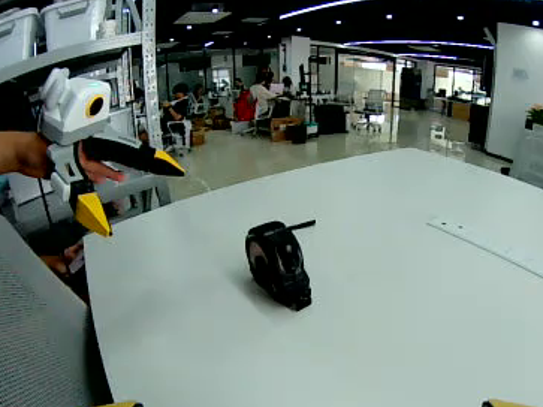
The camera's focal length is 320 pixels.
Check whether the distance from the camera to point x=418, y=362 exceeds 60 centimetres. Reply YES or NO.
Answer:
NO
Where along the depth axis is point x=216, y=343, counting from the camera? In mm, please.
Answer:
313 millimetres
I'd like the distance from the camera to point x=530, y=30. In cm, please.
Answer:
343.4 centimetres
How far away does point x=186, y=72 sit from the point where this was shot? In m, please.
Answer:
5.917 metres
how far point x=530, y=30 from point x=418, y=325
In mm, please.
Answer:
6066 millimetres
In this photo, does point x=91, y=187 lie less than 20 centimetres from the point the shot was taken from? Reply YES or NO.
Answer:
NO
